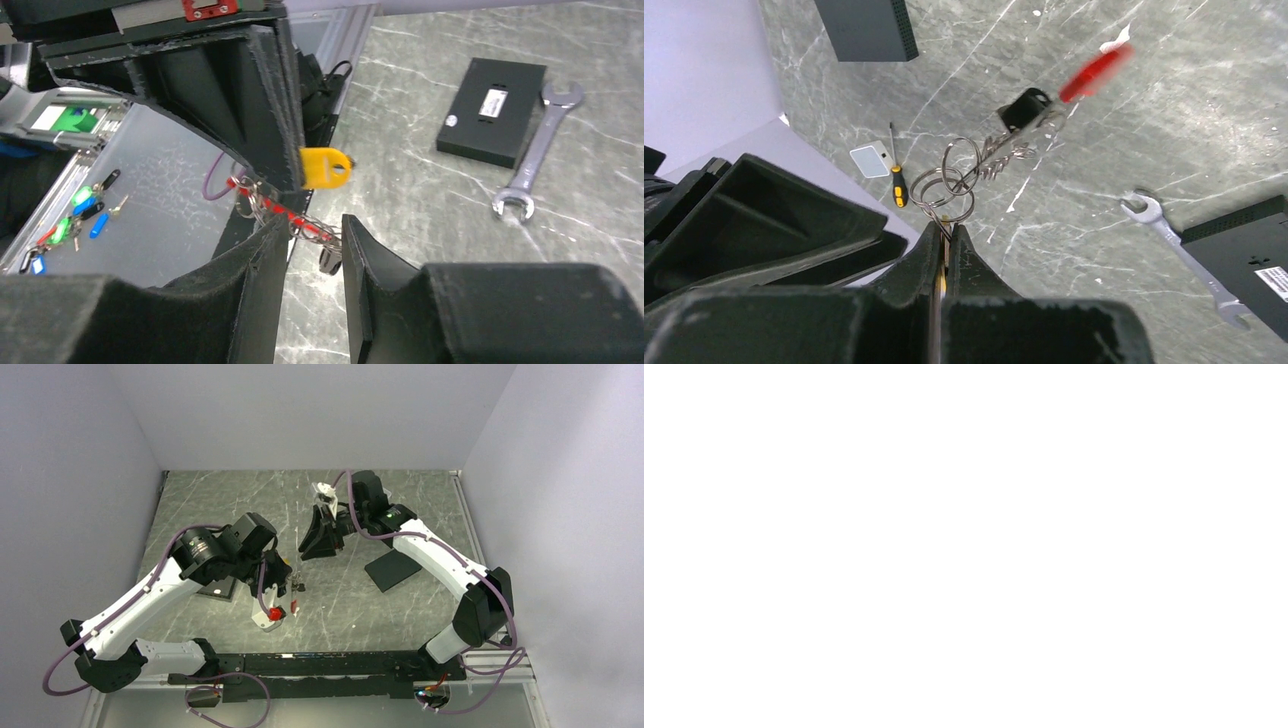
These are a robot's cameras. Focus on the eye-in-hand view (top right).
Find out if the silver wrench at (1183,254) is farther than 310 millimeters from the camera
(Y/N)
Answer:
Y.
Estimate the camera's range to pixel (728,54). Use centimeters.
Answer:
67.4 centimeters.
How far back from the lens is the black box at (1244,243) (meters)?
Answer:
0.321 meters.
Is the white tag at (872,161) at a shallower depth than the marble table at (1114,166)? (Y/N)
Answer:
N.
